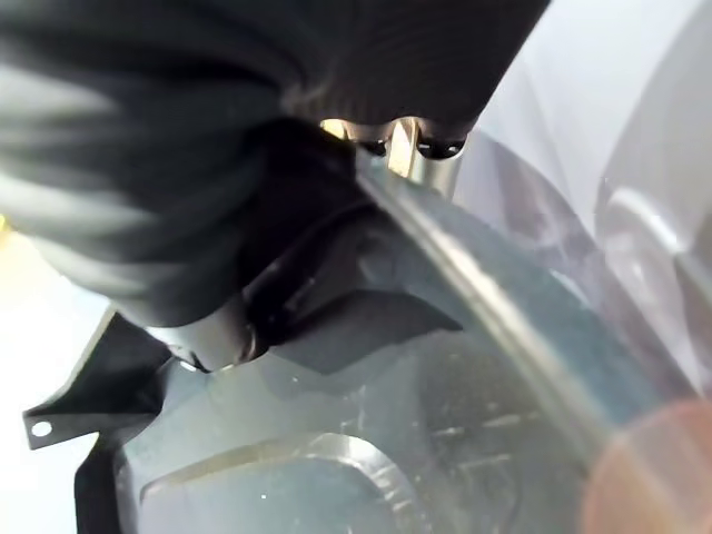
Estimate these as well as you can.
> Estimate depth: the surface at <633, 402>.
Its depth is about 11.5 cm.
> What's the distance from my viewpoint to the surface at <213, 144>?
Roughly 6.9 cm from the viewpoint.
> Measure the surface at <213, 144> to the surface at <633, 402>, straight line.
~14.5 cm
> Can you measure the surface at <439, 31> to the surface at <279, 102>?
They're about 3.4 cm apart.
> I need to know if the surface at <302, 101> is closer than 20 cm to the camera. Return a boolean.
true
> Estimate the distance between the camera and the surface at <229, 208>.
Close to 8.4 cm.
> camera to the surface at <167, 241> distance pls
That's 8.1 cm.
